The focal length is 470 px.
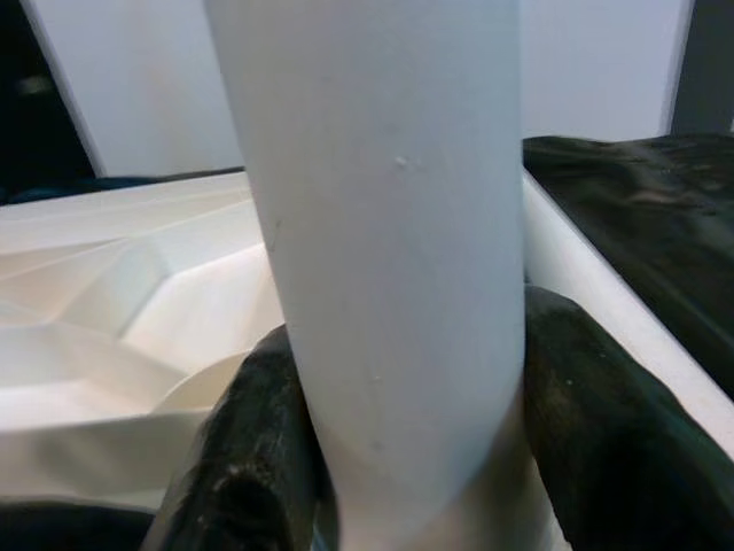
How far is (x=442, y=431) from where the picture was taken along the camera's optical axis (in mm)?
63

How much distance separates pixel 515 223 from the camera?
0.202 ft

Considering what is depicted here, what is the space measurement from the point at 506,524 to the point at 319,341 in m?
0.043

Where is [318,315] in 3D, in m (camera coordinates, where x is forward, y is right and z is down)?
(0.060, -0.006, 0.006)

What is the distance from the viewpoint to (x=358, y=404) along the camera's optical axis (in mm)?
62

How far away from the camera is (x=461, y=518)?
2.74 inches

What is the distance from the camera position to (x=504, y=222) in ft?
0.195

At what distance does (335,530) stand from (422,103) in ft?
0.213

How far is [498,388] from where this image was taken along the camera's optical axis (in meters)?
0.065

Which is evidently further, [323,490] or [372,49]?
[323,490]

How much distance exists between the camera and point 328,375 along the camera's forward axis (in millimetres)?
62

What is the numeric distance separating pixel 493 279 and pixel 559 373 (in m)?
0.016

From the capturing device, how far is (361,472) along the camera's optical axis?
2.63 inches

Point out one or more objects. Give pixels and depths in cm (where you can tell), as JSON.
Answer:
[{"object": "white tabletop", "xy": [126, 277]}, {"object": "white leg", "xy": [391, 264], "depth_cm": 5.5}]

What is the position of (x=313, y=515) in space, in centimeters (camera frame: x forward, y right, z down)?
(6.7, -0.8, 3.6)
